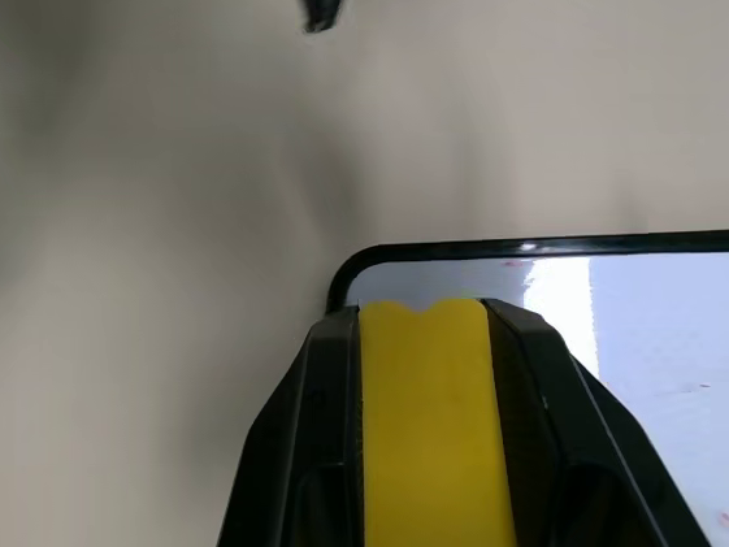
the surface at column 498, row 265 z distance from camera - 5 in
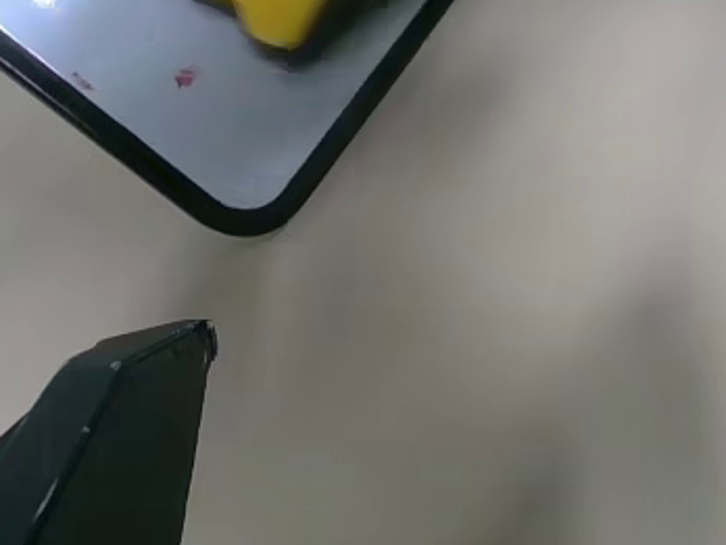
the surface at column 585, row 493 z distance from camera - 5 in
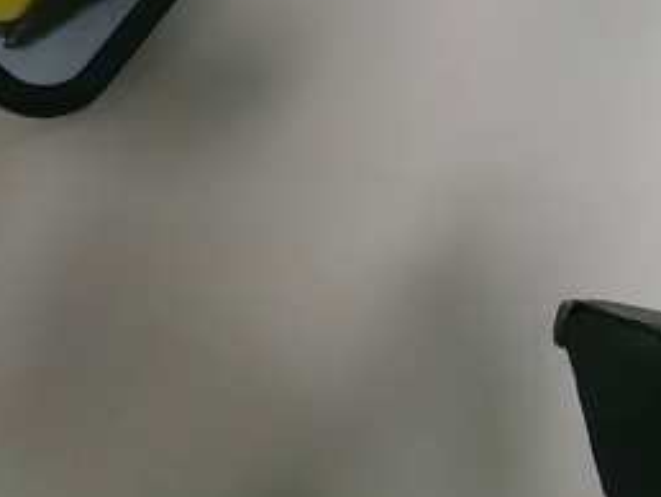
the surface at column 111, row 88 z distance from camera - 6 in
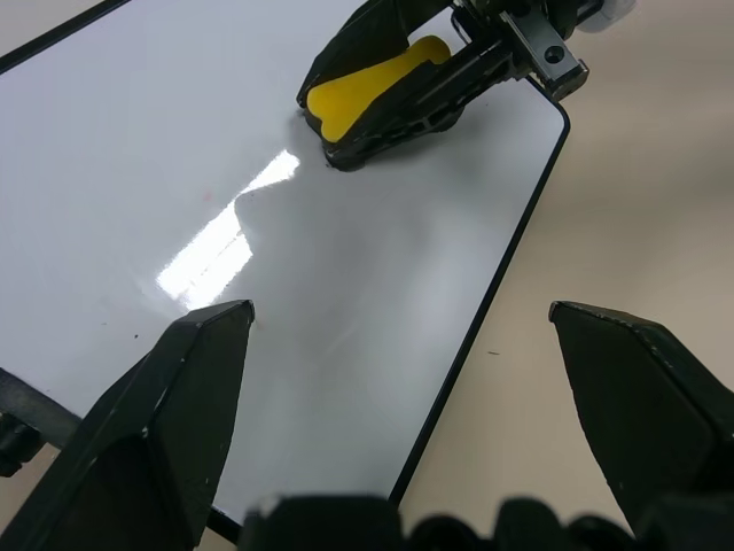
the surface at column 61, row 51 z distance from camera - 6 in
